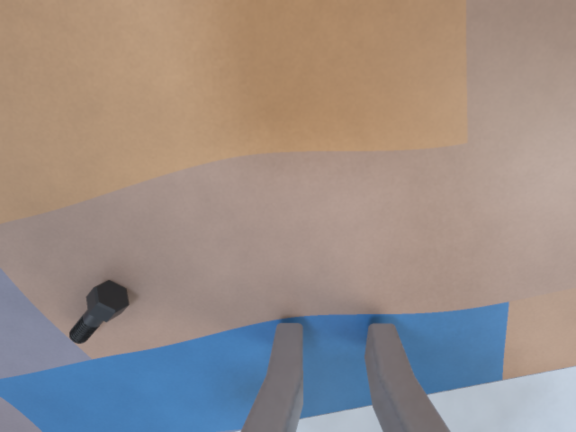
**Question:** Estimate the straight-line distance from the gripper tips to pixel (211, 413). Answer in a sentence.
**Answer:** Pixel (211, 413) sits 6.9cm from the gripper's fingertips.

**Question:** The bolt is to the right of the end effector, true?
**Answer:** No

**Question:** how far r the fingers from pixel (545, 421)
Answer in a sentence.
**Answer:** Measured at the fingertips, my distance to pixel (545, 421) is 10.3cm.

